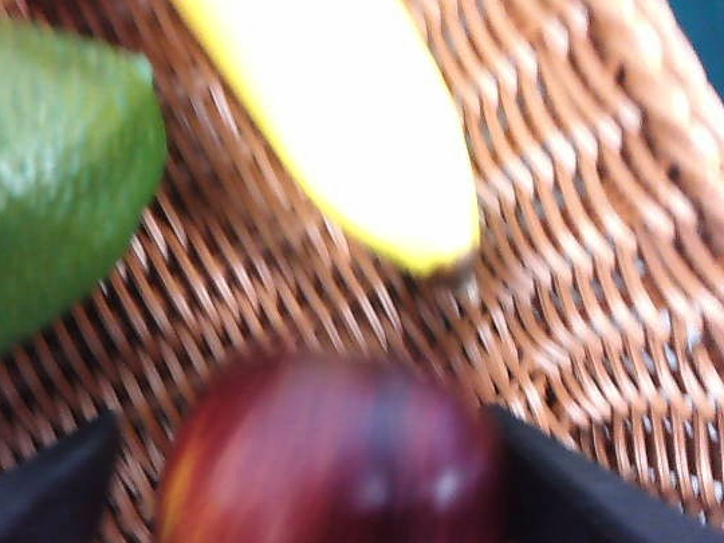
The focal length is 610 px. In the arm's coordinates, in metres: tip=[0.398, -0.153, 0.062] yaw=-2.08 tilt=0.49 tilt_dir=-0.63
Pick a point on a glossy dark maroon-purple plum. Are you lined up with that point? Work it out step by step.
Glossy dark maroon-purple plum: at (327, 486)
Going straight down, the gripper lands at: (309, 424)
Error right in the picture ≈ 0.000 m
Error up in the picture ≈ -0.004 m
Picture right, in the arm's axes = (cos(yaw), sin(yaw)) = (cos(-2.08), sin(-2.08)) = (-0.487, -0.873)
Picture up, in the arm's axes = (-sin(yaw), cos(yaw)) = (0.873, -0.487)
Move = error right * picture right + error up * picture up = 0.000 * (-0.487, -0.873) + (-0.004) * (0.873, -0.487) = (-0.003, 0.002) m
Goal = tip + move = (0.398, -0.153) + (-0.003, 0.002) = (0.395, -0.151) m
Length of the move = sqrt((-0.003)^2 + 0.002^2) = 0.004 m
Lined up (within 0.02 m)? 0.004 < 0.02, so yes
